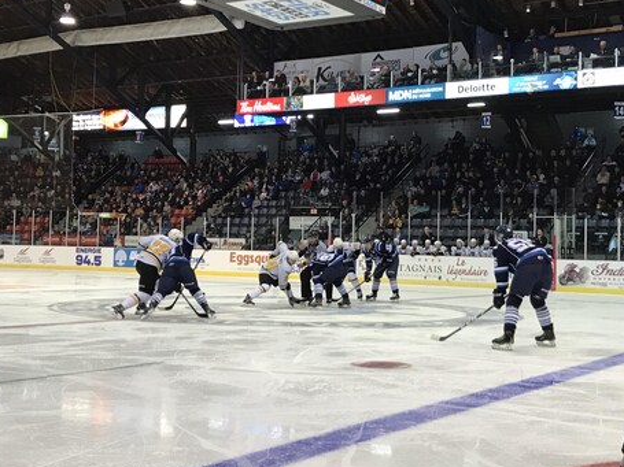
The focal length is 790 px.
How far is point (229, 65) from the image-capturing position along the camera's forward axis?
30.7 metres

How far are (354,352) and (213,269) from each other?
1707cm

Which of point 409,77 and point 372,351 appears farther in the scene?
point 409,77

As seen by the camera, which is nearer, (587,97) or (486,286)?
(486,286)

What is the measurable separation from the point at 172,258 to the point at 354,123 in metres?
22.9

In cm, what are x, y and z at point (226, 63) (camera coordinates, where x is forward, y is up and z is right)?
(3066, 658, -328)

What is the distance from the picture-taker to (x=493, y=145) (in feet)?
97.0

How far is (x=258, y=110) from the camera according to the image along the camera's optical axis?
84.6 feet

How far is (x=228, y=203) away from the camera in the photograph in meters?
29.8

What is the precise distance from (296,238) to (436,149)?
8802mm

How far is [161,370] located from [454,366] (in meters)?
2.48

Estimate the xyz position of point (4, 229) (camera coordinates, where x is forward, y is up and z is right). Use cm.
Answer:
(2600, 13, -998)

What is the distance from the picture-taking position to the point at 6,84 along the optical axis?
36126mm

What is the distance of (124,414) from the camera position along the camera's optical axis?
4.63m

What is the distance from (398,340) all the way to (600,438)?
464 cm

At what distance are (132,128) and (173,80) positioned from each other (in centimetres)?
296

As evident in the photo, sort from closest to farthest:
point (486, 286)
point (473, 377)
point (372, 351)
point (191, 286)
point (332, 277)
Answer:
point (473, 377) < point (372, 351) < point (191, 286) < point (332, 277) < point (486, 286)

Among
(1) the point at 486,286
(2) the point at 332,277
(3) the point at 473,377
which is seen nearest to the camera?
(3) the point at 473,377

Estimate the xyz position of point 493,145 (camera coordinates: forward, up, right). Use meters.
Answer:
(29.55, 3.31, 6.83)

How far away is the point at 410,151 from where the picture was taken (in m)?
29.3

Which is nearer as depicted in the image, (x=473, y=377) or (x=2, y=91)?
(x=473, y=377)

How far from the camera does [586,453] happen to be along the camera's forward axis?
384 cm

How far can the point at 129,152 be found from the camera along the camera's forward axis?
132ft
